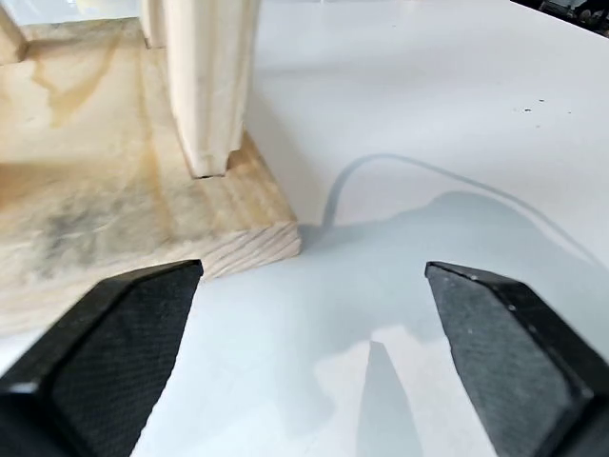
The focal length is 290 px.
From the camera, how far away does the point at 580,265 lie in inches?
5.95

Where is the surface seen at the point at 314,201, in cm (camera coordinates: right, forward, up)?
(0.2, 16.9, 2.8)

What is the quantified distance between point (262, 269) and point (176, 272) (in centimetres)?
5.5

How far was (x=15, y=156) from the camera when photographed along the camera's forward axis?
14.0 cm

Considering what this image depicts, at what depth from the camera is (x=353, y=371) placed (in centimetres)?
11.2

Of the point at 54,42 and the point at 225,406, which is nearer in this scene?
the point at 225,406

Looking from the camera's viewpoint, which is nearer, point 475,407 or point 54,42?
point 475,407

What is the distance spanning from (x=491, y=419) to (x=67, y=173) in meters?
0.19

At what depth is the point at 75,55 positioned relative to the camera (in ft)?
0.69

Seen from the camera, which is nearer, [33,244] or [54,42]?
[33,244]

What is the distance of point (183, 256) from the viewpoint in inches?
4.75

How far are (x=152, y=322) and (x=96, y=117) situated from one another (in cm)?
15.5

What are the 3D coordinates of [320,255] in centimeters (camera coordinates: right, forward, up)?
(0.5, 14.3, -0.4)

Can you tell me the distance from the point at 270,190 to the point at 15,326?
11.5cm

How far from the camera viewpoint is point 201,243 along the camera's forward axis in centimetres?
12.1

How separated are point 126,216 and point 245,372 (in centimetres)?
8.2

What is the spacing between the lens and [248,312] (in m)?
0.12

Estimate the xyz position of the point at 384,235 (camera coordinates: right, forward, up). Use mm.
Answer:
(40, 156, 7)

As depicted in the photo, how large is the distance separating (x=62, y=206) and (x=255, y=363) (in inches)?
4.17

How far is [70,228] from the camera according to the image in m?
0.12

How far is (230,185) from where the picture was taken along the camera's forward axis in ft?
0.46

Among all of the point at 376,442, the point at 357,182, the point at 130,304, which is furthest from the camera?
the point at 357,182

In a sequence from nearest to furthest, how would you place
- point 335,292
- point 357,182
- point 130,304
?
point 130,304 → point 335,292 → point 357,182
